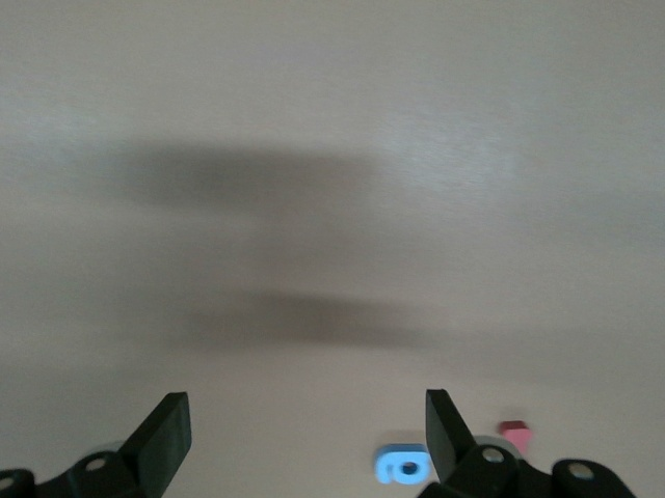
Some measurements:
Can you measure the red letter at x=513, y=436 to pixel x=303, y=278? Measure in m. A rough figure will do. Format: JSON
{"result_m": 0.16}
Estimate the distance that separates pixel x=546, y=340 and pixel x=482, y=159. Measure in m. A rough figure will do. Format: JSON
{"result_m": 0.11}
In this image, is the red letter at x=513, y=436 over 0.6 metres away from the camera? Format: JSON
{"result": false}
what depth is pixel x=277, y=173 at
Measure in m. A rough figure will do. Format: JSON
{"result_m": 0.22}
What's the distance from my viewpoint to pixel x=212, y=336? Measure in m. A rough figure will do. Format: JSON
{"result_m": 0.24}
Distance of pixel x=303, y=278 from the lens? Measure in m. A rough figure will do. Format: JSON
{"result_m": 0.23}
